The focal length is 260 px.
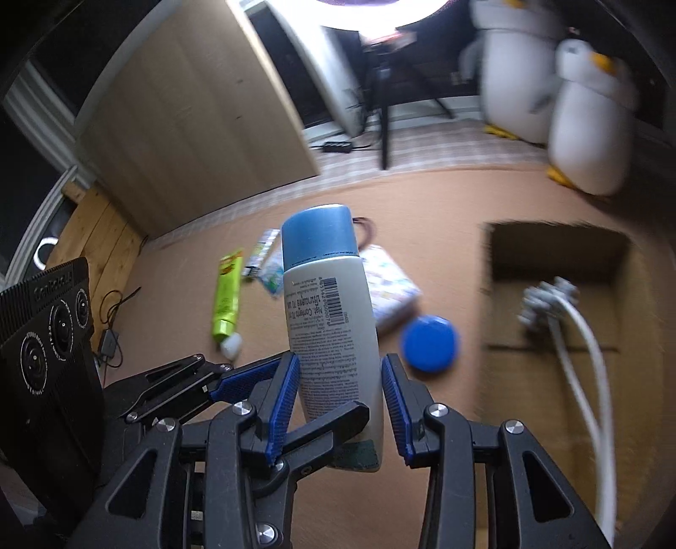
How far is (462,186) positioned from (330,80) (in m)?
0.28

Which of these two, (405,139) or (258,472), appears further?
(405,139)

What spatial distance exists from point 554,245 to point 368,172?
27.8cm

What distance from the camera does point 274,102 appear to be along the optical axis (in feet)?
1.00

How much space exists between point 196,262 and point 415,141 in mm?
442

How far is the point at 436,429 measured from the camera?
70 mm

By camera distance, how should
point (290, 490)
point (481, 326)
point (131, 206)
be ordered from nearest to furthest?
point (290, 490), point (481, 326), point (131, 206)

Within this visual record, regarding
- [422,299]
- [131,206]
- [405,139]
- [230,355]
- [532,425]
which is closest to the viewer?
[532,425]

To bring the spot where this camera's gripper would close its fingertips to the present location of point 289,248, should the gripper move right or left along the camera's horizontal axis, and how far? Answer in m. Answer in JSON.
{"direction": "left", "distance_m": 0.027}

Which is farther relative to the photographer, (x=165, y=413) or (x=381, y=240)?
(x=381, y=240)

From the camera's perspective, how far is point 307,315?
12.1cm

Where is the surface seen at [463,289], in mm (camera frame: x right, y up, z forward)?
(119, 4, 232)

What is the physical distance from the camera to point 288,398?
94 mm

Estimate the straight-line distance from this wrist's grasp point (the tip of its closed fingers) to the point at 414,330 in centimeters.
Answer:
11.4

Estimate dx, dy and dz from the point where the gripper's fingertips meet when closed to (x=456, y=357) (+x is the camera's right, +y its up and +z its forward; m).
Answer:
(0.101, -0.019, 0.079)

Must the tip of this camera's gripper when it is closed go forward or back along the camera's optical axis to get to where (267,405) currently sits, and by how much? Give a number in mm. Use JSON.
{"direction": "back", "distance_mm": 47}

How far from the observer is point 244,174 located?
0.42m

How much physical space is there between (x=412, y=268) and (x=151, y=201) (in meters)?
0.62

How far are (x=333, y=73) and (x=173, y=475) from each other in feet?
1.63

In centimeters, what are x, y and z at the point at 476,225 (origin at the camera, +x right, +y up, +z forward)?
(15.2, 7.6, 25.4)

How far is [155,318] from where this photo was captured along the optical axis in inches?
16.73

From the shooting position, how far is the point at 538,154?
26.0cm

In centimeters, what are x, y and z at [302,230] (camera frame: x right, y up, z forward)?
(-1.8, 3.2, 12.7)

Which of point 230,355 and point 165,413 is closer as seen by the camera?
point 165,413

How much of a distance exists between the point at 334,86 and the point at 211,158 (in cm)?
25.5

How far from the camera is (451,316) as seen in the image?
226mm

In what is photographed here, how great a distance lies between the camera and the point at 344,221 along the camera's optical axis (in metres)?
0.13
